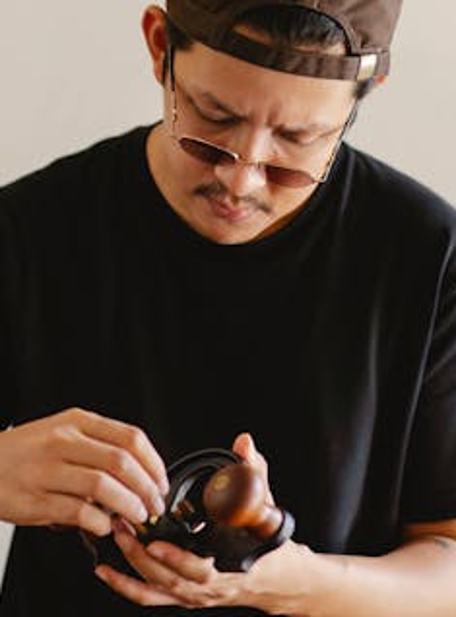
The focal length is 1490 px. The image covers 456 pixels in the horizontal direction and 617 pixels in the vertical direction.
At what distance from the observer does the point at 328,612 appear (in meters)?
1.47

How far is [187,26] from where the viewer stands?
1.42 metres

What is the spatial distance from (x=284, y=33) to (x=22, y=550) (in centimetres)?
65

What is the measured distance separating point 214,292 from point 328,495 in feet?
0.82

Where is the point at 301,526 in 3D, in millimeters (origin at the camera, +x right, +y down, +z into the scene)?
(79, 234, 1600)

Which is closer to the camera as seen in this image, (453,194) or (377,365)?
(377,365)

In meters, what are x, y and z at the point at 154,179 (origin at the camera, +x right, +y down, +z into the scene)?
(-0.08, -0.14, 1.65)

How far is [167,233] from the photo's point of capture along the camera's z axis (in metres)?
1.62

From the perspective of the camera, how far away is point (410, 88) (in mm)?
2381

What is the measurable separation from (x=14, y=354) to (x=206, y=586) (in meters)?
0.41

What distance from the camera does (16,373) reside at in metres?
1.63

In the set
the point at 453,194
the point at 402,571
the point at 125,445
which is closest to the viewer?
the point at 125,445

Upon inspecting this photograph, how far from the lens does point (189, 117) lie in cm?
146

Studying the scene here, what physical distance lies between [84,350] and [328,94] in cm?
40

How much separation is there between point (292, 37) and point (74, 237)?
1.26 feet

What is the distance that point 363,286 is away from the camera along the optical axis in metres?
1.61

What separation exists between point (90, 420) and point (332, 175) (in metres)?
0.46

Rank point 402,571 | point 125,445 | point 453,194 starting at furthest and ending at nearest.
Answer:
point 453,194 → point 402,571 → point 125,445

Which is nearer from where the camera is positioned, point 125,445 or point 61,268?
point 125,445

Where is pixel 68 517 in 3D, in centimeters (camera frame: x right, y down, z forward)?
(-14, 19, 135)

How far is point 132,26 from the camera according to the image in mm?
2386

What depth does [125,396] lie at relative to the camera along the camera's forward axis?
1.59 m
